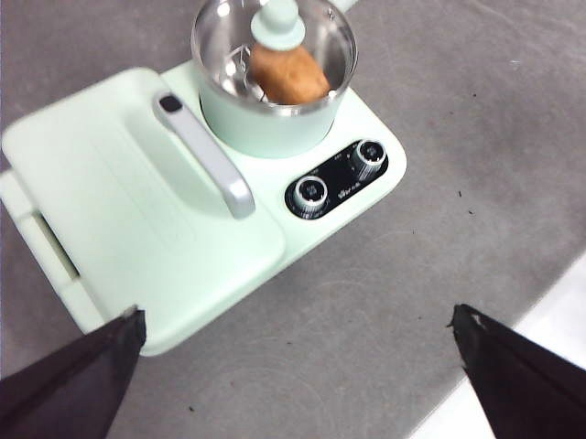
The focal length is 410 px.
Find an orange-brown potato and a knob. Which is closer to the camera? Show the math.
Orange-brown potato: at (291, 80), depth ≈ 39.4 cm
Knob: at (369, 155), depth ≈ 44.8 cm
Compare the depths: 39.4 < 44.8
Closer: orange-brown potato
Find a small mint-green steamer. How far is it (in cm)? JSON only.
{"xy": [261, 128], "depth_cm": 39.1}
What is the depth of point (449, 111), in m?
0.58
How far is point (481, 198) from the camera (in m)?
0.54
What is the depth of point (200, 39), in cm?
39.0
